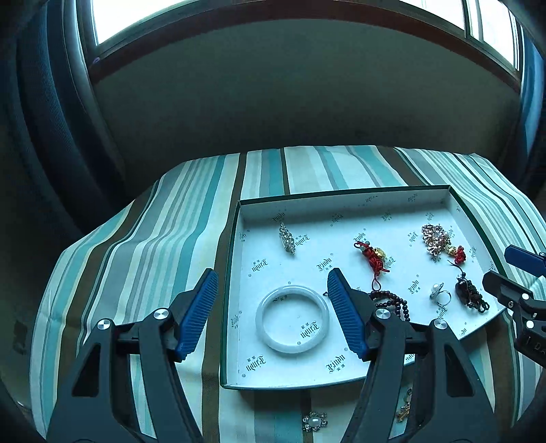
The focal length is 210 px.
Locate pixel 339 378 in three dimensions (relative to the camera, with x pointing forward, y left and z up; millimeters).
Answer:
(137, -57, -137)

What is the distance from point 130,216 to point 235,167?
255mm

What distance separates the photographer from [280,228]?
0.252 m

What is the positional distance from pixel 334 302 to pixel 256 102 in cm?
60.8

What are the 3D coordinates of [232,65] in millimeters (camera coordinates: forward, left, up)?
(465, 116, 440)

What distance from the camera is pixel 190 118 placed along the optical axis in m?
0.571

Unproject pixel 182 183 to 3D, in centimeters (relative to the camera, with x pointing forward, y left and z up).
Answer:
(39.6, 18.6, 7.6)

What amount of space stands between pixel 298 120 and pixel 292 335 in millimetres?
603

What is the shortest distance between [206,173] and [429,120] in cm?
79.6

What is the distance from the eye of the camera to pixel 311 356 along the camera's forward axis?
15.6 centimetres

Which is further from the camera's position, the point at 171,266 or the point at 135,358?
the point at 171,266

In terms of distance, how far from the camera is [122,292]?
21.4 cm

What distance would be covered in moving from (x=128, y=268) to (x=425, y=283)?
0.382 meters

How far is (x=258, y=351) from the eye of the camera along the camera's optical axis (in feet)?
0.538

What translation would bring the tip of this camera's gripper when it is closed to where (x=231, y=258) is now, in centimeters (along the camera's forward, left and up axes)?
(7.7, 4.3, -0.3)

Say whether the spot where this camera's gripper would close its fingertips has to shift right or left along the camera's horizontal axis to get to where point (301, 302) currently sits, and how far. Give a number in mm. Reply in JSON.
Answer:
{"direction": "right", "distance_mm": 28}

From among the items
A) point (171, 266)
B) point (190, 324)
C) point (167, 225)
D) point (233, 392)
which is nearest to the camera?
point (190, 324)

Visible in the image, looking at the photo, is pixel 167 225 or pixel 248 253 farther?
pixel 167 225

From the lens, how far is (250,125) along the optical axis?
60.9 centimetres

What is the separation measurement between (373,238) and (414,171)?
0.241 metres

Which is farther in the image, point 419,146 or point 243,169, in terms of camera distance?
point 419,146

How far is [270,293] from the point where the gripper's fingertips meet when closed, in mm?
76

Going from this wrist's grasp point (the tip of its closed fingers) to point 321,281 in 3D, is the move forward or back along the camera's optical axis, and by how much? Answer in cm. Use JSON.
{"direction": "forward", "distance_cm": 7.8}

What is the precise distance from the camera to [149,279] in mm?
227

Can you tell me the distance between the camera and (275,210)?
0.872 feet

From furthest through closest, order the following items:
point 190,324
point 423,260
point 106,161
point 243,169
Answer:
1. point 106,161
2. point 243,169
3. point 423,260
4. point 190,324

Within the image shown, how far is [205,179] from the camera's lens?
39.6 centimetres
